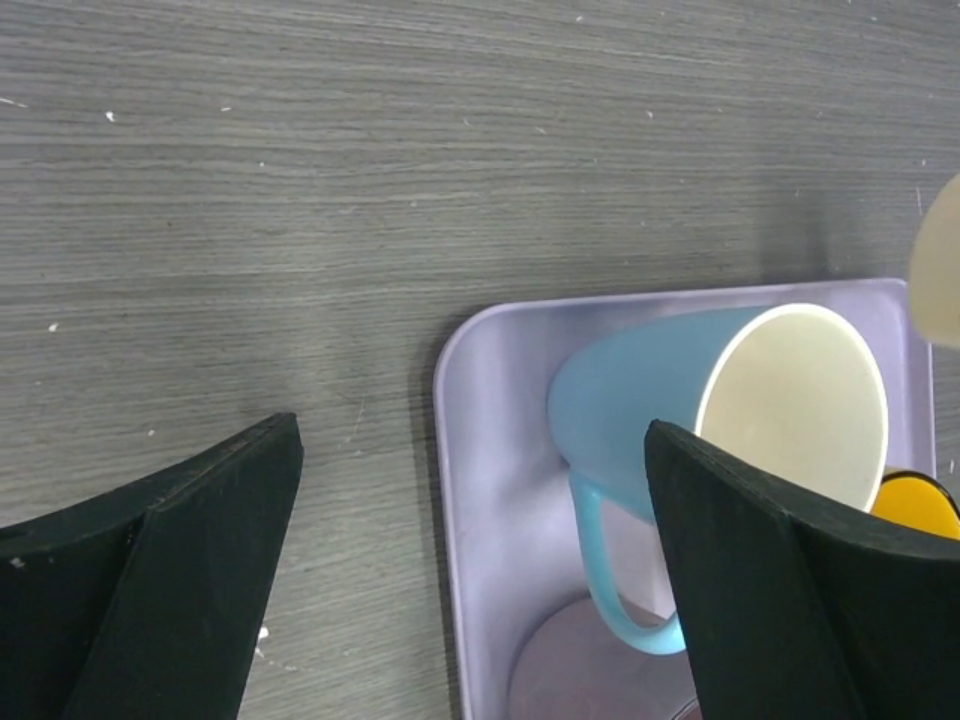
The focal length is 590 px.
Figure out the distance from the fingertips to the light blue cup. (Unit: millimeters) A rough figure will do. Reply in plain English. roughly 123 mm
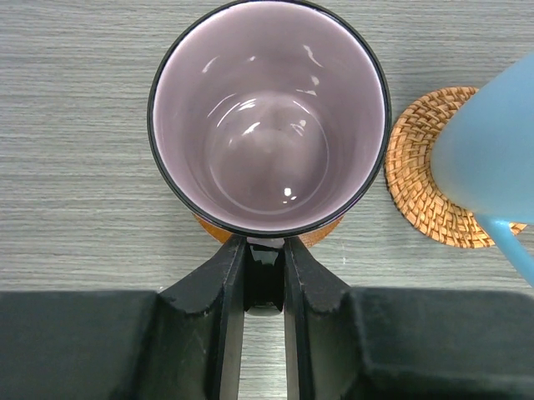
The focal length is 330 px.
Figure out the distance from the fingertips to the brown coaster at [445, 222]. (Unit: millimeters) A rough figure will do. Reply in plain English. roughly 129 mm
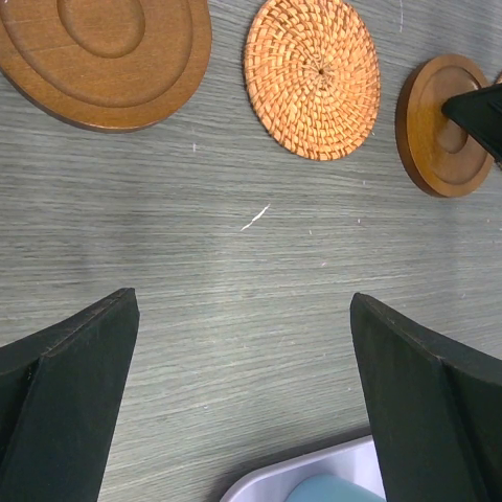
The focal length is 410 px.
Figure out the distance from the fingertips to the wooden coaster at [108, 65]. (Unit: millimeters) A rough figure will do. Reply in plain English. roughly 136 mm
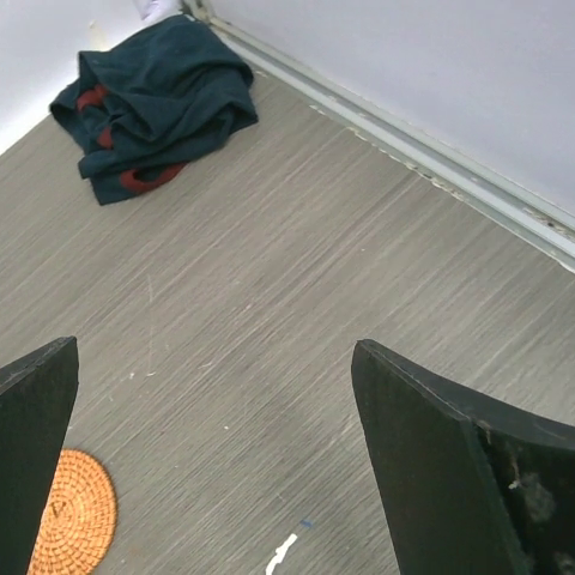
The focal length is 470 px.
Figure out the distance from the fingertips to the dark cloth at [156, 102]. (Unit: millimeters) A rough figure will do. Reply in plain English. roughly 353 mm
